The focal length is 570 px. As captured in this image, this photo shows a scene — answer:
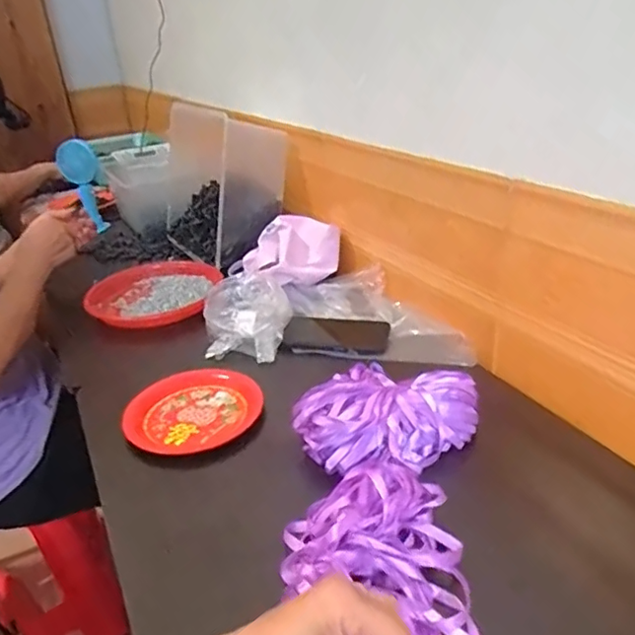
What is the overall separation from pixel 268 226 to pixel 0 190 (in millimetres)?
994

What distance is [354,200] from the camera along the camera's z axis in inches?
41.11

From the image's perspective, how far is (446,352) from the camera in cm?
82.6

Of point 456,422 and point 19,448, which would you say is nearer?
point 456,422

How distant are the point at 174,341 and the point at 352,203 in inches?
16.03

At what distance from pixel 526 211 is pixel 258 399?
15.49 inches

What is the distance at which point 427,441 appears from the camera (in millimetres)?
617

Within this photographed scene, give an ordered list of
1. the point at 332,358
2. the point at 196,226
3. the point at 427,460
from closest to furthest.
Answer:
the point at 427,460, the point at 332,358, the point at 196,226

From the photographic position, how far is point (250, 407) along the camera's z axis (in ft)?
2.351

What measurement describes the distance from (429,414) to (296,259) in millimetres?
502

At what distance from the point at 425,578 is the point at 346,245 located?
2.297 ft

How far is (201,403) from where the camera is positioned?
748 mm

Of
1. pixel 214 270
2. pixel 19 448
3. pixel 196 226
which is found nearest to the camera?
pixel 19 448

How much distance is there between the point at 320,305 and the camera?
3.159ft

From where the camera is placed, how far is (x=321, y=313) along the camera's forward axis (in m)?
0.934

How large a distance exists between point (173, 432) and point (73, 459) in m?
0.437

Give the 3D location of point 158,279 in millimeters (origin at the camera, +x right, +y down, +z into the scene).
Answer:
(-316, -75, 1136)

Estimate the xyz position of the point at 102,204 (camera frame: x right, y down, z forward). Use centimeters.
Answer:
(-59.9, -31.4, 159.0)

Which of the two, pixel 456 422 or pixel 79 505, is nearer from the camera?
pixel 456 422

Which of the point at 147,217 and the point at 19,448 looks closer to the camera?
the point at 19,448

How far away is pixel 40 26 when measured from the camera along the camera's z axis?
188.4 cm

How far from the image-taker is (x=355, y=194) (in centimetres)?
102.5

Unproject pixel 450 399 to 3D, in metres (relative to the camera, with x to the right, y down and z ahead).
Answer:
(0.146, 0.091, 0.631)
